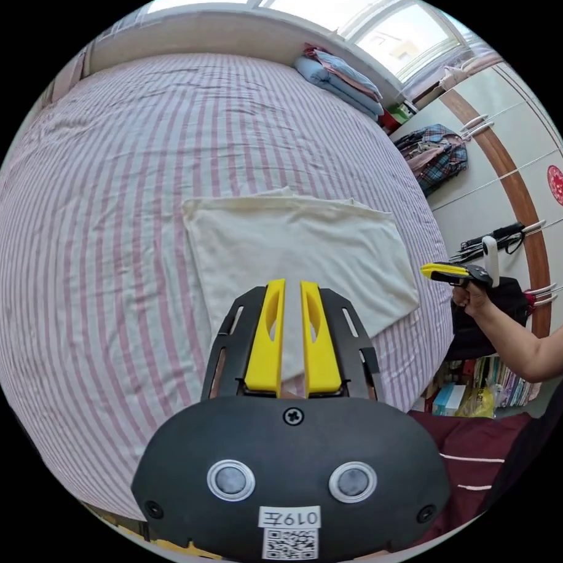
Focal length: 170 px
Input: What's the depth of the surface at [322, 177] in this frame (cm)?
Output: Approx. 48.7 cm
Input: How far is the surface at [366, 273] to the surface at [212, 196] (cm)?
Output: Approx. 45.0 cm
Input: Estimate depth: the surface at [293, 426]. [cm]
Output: Approx. 4.4 cm
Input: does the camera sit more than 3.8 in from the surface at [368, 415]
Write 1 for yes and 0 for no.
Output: 0
